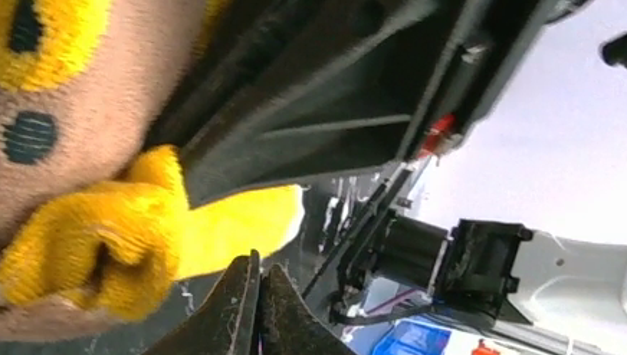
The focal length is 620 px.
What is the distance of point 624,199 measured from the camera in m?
0.782

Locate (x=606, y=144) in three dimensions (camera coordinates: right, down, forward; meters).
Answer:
(0.343, -0.038, 0.759)

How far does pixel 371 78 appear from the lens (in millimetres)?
179

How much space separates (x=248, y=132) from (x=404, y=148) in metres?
0.054

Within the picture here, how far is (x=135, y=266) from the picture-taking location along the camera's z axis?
143 millimetres

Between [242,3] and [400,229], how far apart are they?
0.438 meters

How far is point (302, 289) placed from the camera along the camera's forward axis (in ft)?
1.382

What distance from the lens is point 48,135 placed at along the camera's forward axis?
0.126m

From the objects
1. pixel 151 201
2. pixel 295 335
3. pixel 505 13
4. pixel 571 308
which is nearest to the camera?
pixel 295 335

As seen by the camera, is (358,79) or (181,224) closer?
(181,224)

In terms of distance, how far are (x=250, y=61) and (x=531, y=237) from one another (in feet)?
1.354

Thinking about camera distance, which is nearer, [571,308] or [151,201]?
[151,201]

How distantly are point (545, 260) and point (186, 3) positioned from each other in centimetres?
41.4

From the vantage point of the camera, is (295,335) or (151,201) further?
(151,201)

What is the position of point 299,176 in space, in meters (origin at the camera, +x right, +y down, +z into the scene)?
(-0.004, 0.000, 0.189)

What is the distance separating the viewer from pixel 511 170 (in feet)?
2.702

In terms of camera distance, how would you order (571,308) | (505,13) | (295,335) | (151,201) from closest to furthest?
(295,335) → (151,201) → (505,13) → (571,308)

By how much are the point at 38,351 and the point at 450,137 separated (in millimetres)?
137

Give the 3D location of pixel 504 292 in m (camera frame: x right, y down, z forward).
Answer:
(0.153, 0.093, 0.512)

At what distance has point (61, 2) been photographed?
0.111 m

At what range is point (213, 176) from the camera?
6.75 inches

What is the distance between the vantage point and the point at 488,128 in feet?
2.656

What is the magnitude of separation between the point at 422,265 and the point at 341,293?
88 millimetres
